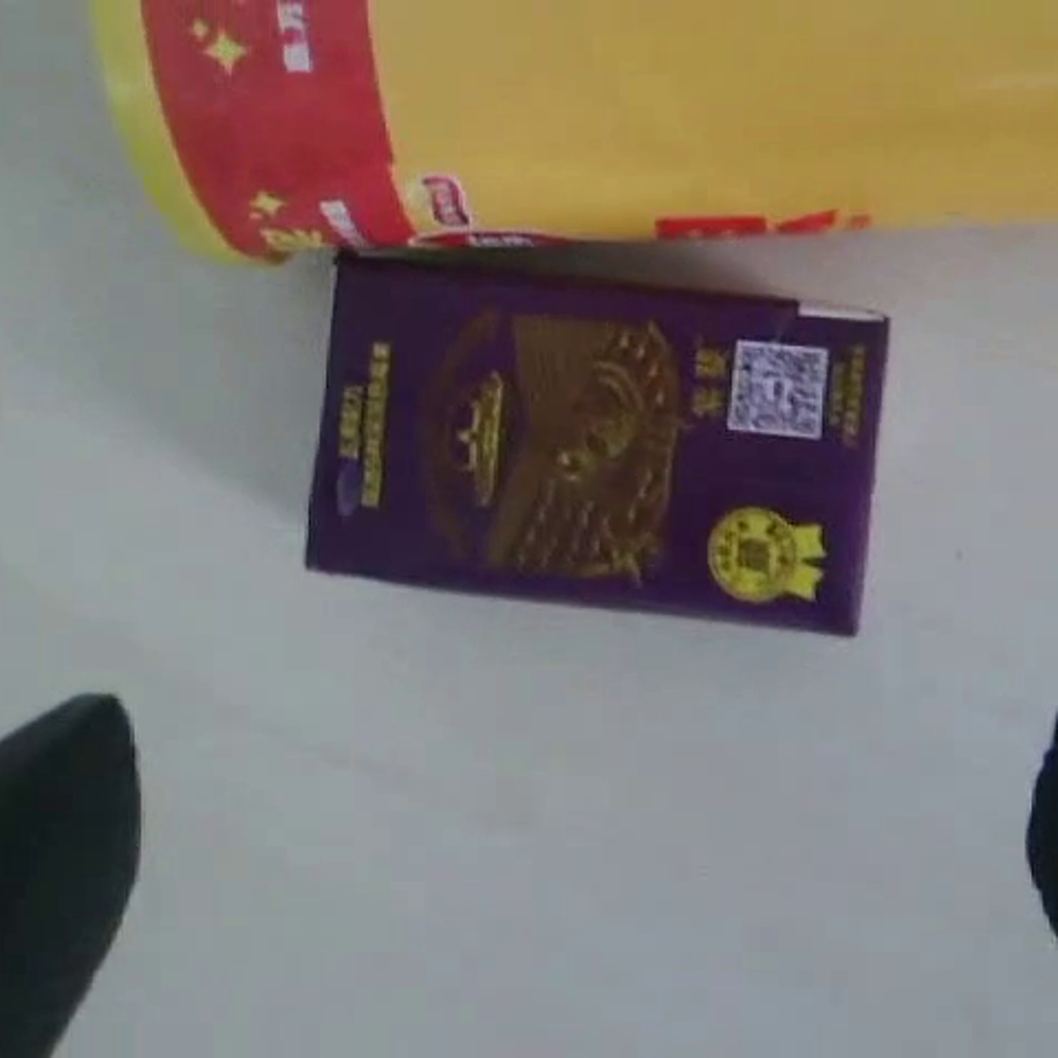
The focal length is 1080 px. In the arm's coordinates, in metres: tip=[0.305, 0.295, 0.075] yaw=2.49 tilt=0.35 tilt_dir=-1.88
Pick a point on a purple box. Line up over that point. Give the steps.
Purple box: pixel (541, 439)
Where the gripper would land: (638, 653)
Offset right in the image ≈ -0.012 m
Offset up in the image ≈ 0.037 m
Image right, in the arm's axes = (cos(yaw), sin(yaw)) = (cos(2.49), sin(2.49)) = (-0.795, 0.606)
Image up, in the arm's axes = (-sin(yaw), cos(yaw)) = (-0.606, -0.795)
Move = offset right × image right + offset up × image up = -0.012 × (-0.795, 0.606) + 0.037 × (-0.606, -0.795) = (-0.013, -0.037) m
Goal = tip + move = (0.305, 0.295) + (-0.013, -0.037) = (0.292, 0.258) m
Distance to move = √((-0.013)² + (-0.037)²) = 0.039 m
Lined up to begin with (within 0.02 m)? 0.039 ≥ 0.02, so no
